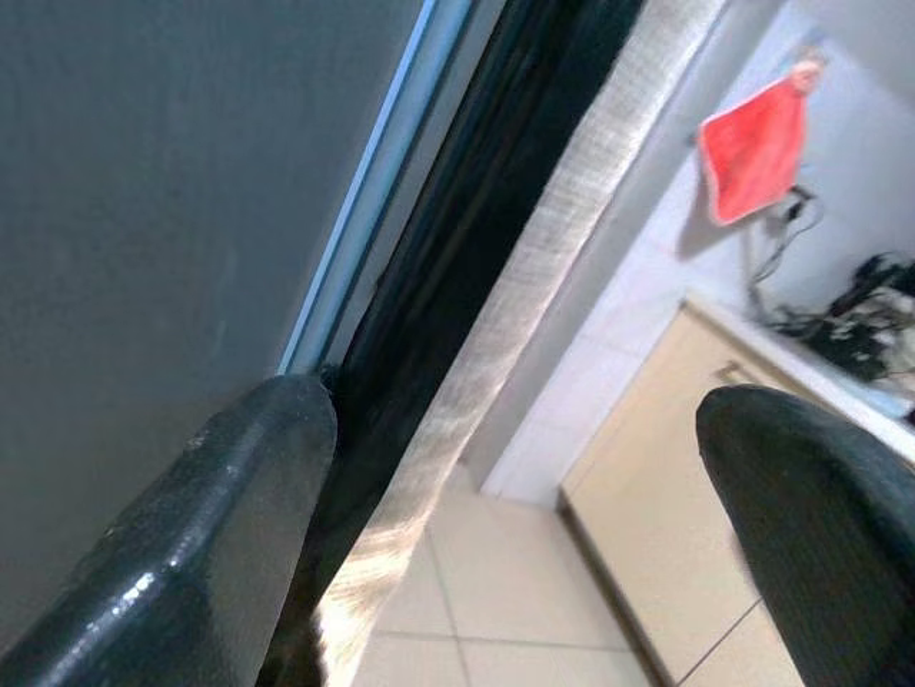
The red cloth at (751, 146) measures 17 cm across.
